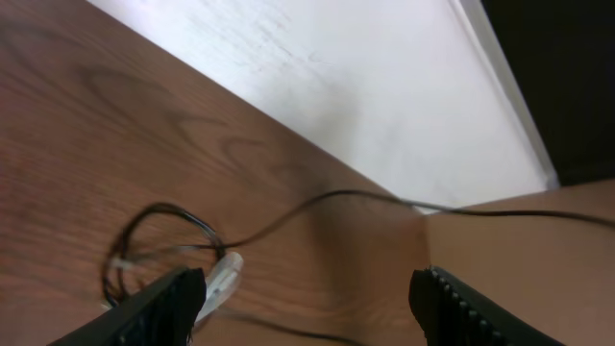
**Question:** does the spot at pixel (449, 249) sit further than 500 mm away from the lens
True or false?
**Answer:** true

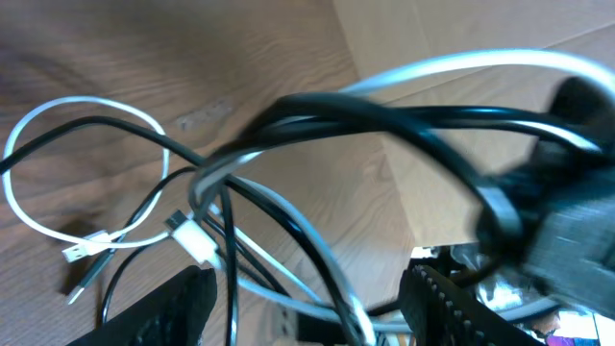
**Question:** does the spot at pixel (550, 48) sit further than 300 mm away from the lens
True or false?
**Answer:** true

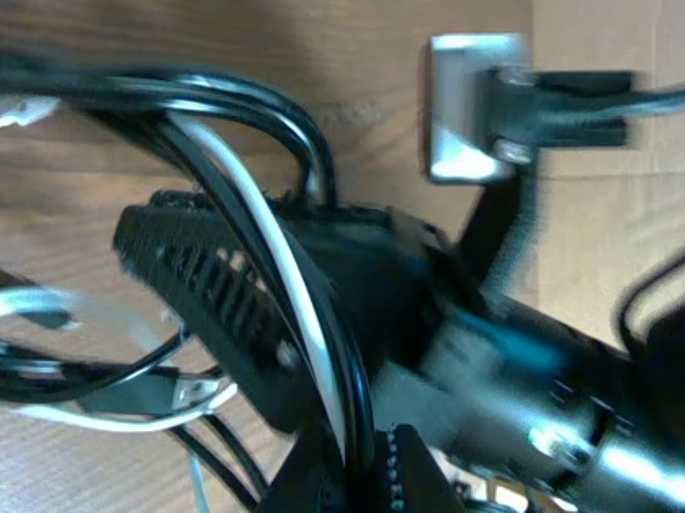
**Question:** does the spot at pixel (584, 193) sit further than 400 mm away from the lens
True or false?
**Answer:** true

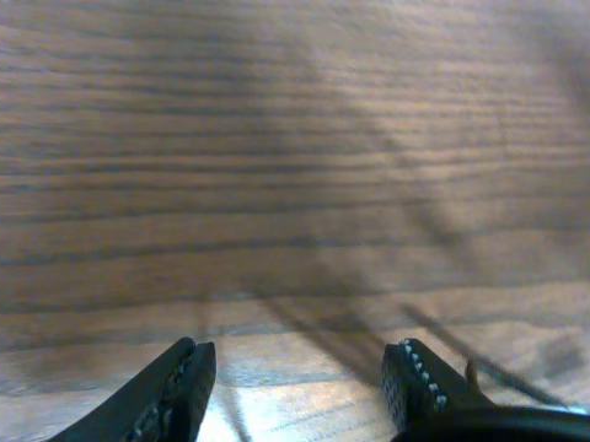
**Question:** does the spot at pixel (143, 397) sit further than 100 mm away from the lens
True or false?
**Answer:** false

